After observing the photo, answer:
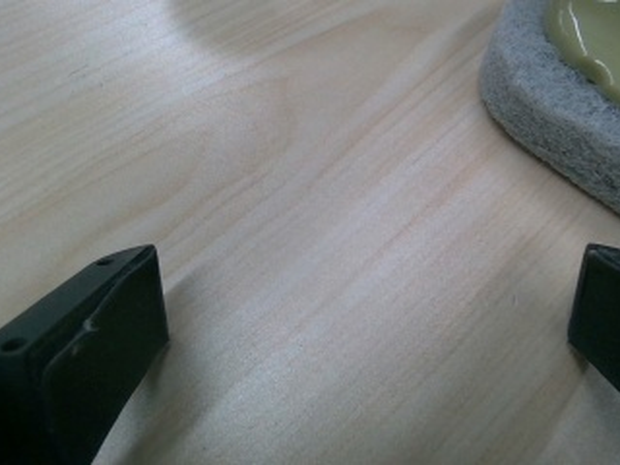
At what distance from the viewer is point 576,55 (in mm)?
100

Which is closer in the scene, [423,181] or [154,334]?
[154,334]

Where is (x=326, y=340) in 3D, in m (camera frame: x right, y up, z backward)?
(0.004, -0.025, -0.097)

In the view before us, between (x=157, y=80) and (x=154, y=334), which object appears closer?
(x=154, y=334)

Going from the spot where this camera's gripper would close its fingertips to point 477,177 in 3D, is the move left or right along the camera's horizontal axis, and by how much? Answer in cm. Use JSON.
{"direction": "right", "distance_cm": 3.3}

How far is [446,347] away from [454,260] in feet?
0.07

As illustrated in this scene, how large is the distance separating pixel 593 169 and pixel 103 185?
0.421 ft

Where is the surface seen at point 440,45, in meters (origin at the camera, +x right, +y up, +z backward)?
(0.044, 0.063, -0.138)

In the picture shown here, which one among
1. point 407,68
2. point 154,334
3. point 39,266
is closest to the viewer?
point 154,334

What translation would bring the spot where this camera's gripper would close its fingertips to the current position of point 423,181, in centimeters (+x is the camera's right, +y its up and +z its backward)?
(1.7, 2.2, -0.2)

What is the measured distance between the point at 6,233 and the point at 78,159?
0.087ft

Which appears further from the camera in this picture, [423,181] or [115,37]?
[115,37]

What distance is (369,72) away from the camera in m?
0.13

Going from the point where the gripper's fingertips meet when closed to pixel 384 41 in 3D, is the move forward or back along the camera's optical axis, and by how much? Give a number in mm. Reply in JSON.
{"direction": "forward", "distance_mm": 27}

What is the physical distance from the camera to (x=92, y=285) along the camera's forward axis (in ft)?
0.23

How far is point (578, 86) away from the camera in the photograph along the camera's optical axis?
0.328 ft

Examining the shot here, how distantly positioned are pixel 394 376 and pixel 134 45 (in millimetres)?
132

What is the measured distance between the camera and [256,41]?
0.14 meters

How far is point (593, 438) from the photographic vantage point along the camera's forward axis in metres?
0.09

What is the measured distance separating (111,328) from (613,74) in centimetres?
12.0

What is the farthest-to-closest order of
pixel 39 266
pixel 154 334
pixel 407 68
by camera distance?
pixel 407 68
pixel 39 266
pixel 154 334

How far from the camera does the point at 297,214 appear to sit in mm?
111

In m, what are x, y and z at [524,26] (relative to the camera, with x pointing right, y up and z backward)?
(0.058, 0.055, -0.110)

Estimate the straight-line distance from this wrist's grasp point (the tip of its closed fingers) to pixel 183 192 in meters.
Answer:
0.05

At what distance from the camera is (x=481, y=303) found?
0.326 ft

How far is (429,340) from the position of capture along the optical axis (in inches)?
3.78

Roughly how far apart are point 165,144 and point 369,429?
0.09m
